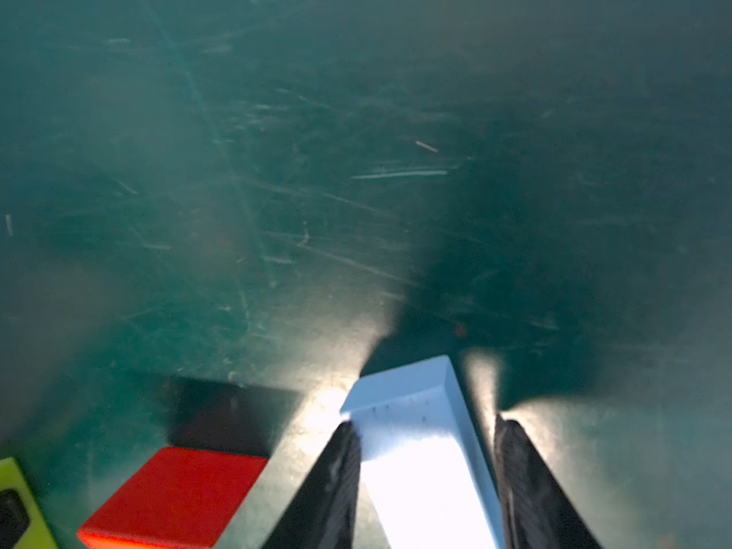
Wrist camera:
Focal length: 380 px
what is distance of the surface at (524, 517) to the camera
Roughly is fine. About 0.08 m from the camera.
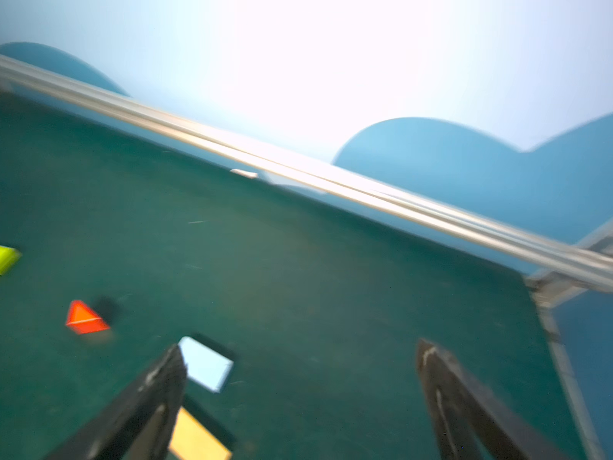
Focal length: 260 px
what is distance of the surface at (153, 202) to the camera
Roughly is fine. About 0.44 m from the camera.
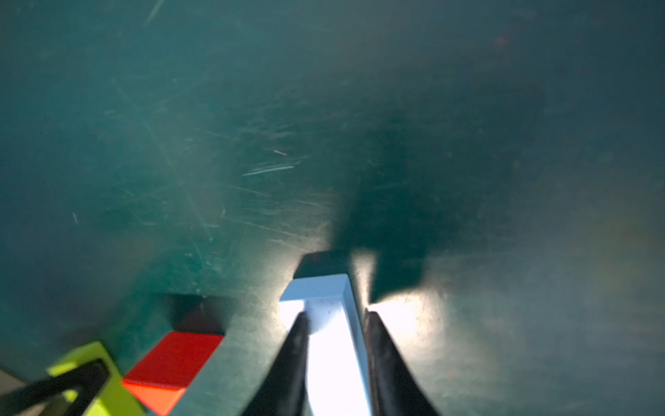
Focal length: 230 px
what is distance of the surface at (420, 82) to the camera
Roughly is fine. About 0.08 m from the camera.
